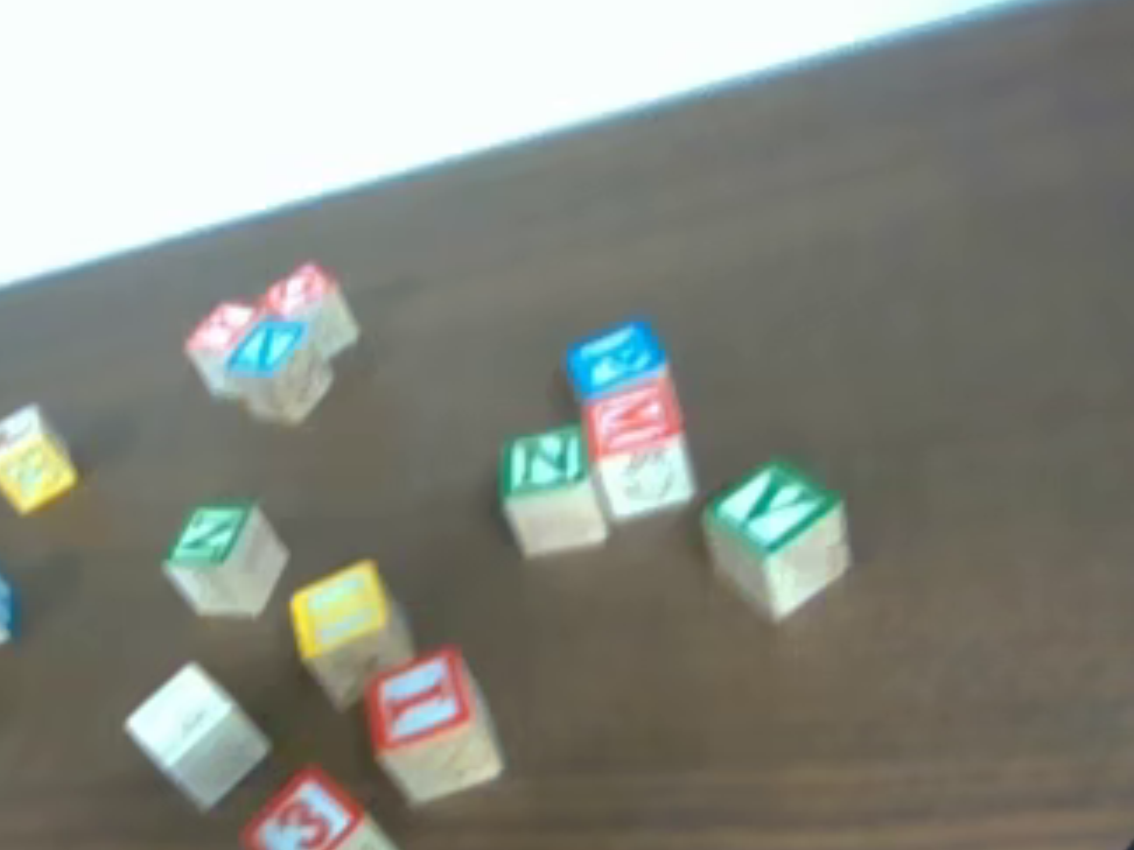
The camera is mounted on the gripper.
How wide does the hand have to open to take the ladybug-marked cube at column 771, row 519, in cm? About 4.2 centimeters
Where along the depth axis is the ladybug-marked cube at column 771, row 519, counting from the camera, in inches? About 13.4 inches
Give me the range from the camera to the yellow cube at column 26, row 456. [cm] About 52.3 centimeters
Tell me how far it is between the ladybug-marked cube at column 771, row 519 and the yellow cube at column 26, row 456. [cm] About 34.2 centimeters
